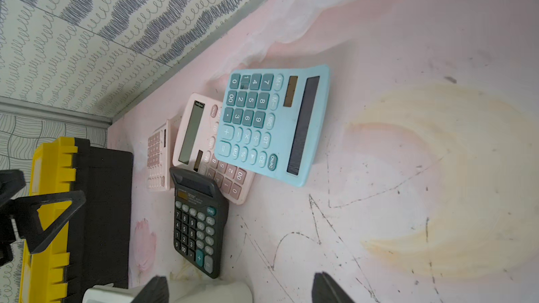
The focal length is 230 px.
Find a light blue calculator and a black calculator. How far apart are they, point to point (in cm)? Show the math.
Light blue calculator: pixel (275, 101), depth ≈ 26.6 cm
Black calculator: pixel (201, 203), depth ≈ 34.4 cm
Gap across the image ≈ 16.1 cm
Depth gap = 34.4 - 26.6 = 7.8 cm
Straight-line distance = sqrt(gap across the image^2 + depth gap^2) = sqrt(16.1^2 + 7.8^2) = 17.9 cm
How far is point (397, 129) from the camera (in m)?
0.207
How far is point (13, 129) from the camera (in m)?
0.608
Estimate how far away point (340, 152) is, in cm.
24.0
